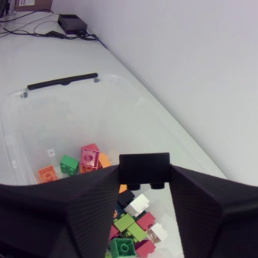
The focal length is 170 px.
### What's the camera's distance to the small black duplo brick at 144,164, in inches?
4.0

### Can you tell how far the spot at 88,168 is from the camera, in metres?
0.307

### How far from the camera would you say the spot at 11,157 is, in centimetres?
13.2

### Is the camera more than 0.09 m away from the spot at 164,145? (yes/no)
yes

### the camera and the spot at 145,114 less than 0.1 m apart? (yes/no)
no

